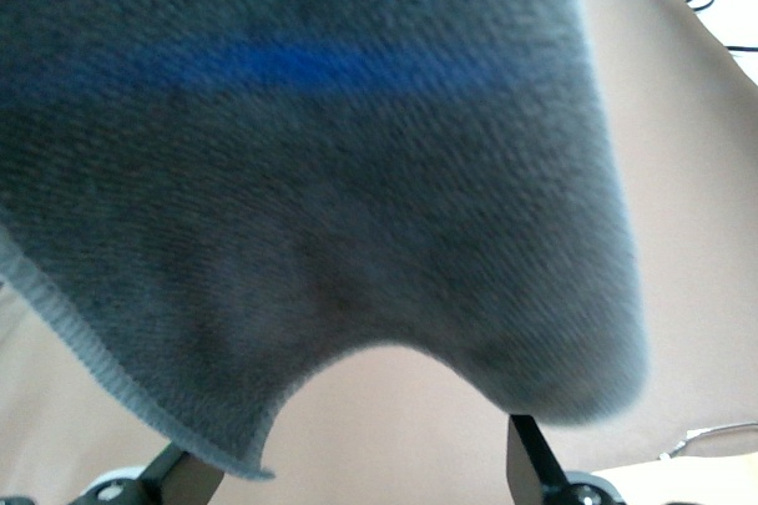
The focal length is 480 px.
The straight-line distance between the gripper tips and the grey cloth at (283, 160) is 0.094 m.
